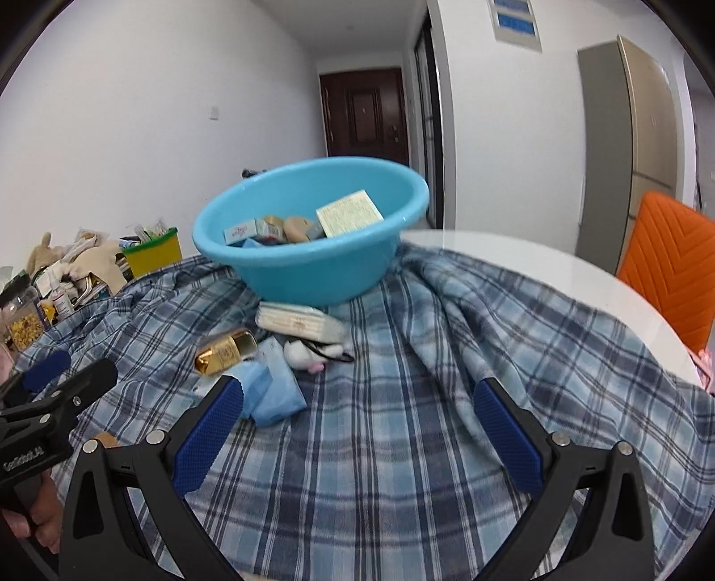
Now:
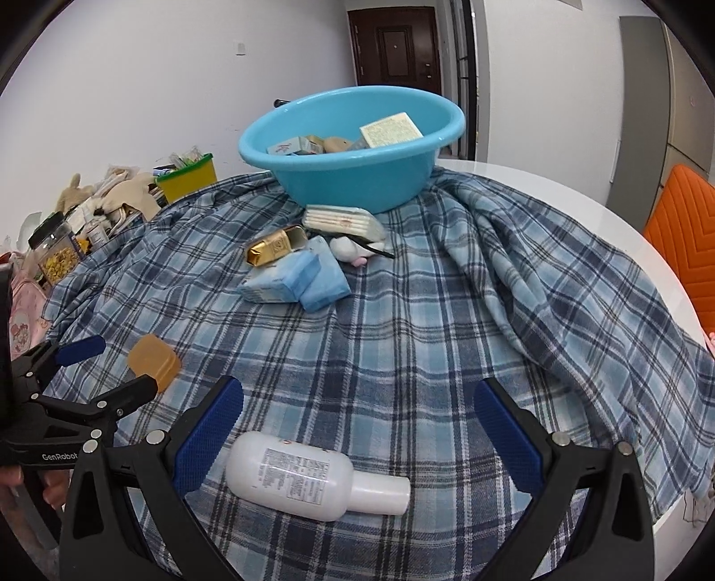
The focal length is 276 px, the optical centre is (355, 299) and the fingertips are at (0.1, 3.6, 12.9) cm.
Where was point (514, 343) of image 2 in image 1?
[489, 453]
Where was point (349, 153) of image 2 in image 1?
[301, 246]
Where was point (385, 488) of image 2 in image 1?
out of view
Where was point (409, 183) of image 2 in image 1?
[371, 270]
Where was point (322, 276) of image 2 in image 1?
[274, 390]
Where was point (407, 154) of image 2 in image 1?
[364, 243]
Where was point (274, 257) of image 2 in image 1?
[223, 366]
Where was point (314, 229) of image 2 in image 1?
[267, 330]
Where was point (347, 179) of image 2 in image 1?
[300, 274]
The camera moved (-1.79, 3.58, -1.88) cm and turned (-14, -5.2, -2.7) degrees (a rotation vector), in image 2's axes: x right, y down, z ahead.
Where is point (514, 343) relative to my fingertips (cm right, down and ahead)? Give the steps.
In image 1: (489, 453)
Lens distortion: too large to triangulate
Depth ≈ 17.1 cm
Right of the camera ≈ 11.3 cm
Down from the camera ≈ 3.1 cm
Offset = (right, down, depth) - fingertips = (11.3, 3.1, 17.1) - (0.1, 3.6, 12.9) = (11.2, -0.5, 4.2) cm
Between the fingers? no
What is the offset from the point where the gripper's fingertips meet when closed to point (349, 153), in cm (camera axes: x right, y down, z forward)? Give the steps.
In image 1: (301, 246)
Lens distortion: too large to triangulate
Depth ≈ 22.9 cm
Right of the camera ≈ -0.6 cm
Down from the camera ≈ -13.5 cm
Offset = (right, down, depth) - fingertips = (-0.6, -13.5, 22.9) - (0.1, 3.6, 12.9) = (-0.7, -17.1, 10.0) cm
Between the fingers? no
